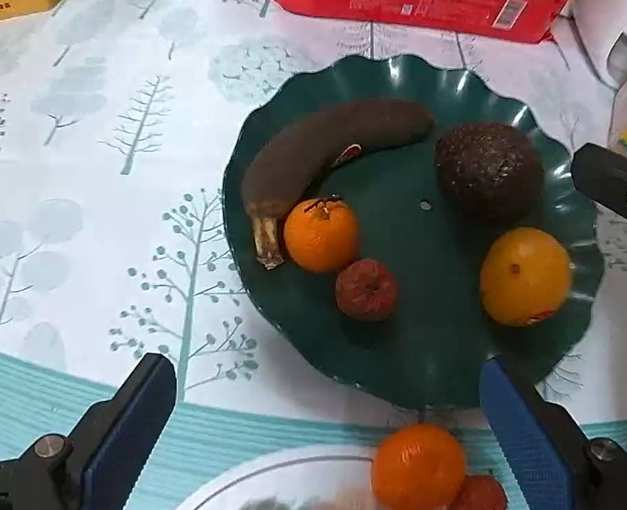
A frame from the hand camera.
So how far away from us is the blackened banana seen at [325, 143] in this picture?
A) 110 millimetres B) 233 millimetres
B) 233 millimetres
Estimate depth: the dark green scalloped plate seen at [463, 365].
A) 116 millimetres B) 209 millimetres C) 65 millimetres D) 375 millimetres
B) 209 millimetres
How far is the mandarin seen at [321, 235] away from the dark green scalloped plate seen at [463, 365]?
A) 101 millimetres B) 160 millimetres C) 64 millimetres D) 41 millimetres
A) 101 millimetres
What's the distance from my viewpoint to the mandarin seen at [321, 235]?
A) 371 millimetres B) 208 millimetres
B) 208 millimetres
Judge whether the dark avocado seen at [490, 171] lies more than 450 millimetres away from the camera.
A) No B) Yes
A) No
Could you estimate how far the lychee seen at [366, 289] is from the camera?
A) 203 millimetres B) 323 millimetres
A) 203 millimetres
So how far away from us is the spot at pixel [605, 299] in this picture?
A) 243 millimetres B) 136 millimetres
A) 243 millimetres
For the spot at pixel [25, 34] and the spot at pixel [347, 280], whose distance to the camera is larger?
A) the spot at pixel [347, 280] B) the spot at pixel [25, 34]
B) the spot at pixel [25, 34]
